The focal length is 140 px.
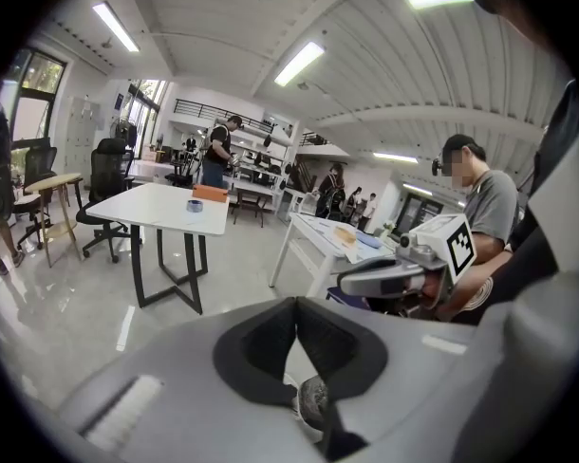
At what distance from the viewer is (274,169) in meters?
3.439

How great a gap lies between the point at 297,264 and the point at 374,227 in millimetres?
4653

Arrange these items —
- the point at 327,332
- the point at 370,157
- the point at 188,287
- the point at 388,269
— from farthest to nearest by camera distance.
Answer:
1. the point at 370,157
2. the point at 188,287
3. the point at 388,269
4. the point at 327,332

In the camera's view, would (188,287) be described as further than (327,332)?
Yes

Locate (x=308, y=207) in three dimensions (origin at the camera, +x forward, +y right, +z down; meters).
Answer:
(3.174, 0.417, -0.546)

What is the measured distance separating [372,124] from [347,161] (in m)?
3.089

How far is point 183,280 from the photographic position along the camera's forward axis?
40.34 inches

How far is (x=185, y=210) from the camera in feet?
2.157

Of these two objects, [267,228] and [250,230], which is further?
[267,228]

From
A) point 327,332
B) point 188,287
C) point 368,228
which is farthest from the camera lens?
point 368,228

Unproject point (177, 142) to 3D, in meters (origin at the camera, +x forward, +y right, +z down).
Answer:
(4.625, -4.858, -3.821)

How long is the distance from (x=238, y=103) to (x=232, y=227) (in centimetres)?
547.2

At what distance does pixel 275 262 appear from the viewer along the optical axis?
6.061 feet

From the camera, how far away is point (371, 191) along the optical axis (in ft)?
16.142

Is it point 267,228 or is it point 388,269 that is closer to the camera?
point 388,269

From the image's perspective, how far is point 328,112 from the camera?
9.074 feet

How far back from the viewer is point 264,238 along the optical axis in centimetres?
236.0

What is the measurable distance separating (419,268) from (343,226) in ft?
3.947

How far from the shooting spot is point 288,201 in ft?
12.901

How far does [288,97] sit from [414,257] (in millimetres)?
4005

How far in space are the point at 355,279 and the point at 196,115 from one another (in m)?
7.988

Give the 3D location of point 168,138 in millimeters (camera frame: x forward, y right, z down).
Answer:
(4329, -5135, -3912)

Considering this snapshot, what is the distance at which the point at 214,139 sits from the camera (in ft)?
5.511
